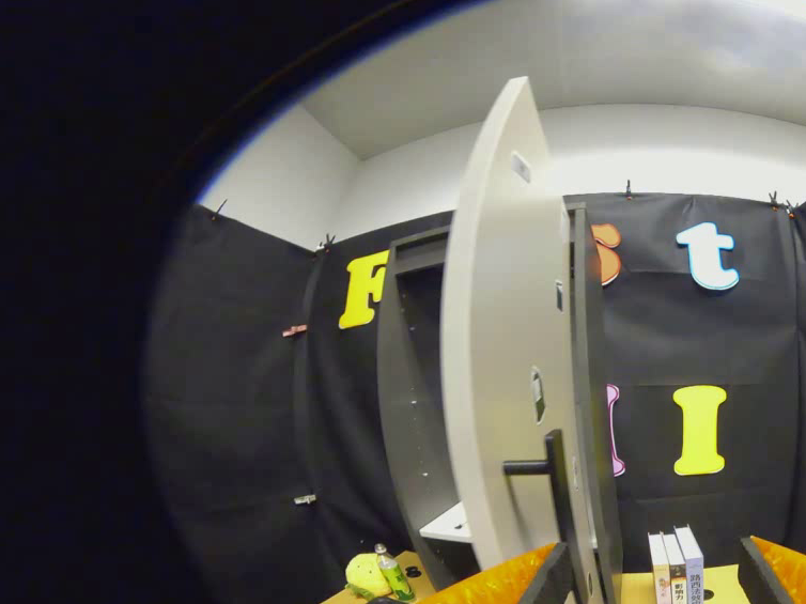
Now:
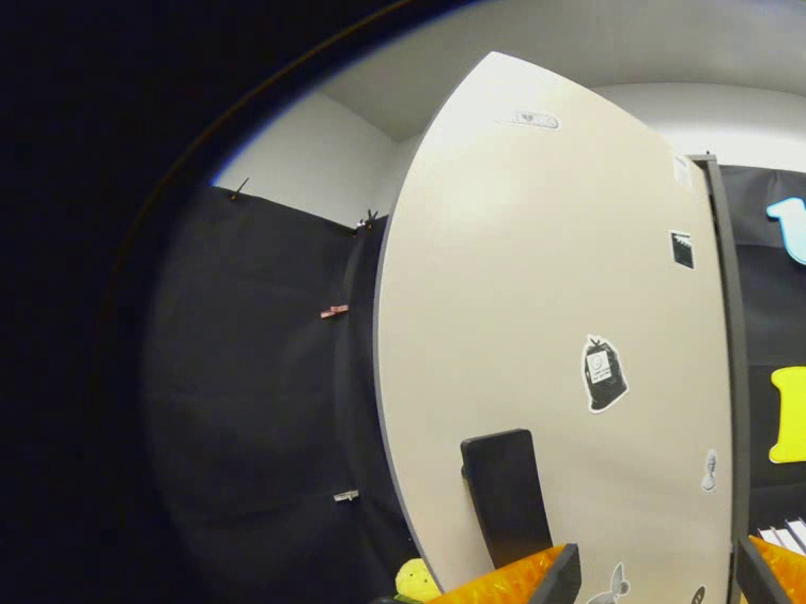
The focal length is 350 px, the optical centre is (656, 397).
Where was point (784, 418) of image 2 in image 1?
[687, 433]
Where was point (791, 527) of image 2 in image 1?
[677, 533]
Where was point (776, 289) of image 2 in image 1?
[682, 313]
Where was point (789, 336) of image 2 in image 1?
[692, 357]
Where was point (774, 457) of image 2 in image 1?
[679, 469]
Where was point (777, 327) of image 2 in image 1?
[681, 349]
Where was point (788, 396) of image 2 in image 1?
[690, 413]
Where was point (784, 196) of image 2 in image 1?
[697, 221]
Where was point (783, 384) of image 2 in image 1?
[684, 402]
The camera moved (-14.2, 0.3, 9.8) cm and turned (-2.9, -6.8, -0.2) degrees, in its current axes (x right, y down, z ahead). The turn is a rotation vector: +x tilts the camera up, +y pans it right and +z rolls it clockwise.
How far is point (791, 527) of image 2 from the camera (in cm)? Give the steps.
In image 1: (677, 533)
Lens distortion: too large to triangulate
Depth by eye ≈ 63.5 cm
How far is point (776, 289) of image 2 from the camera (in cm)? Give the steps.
In image 1: (682, 313)
Lens distortion: too large to triangulate
Depth by eye ≈ 90.1 cm
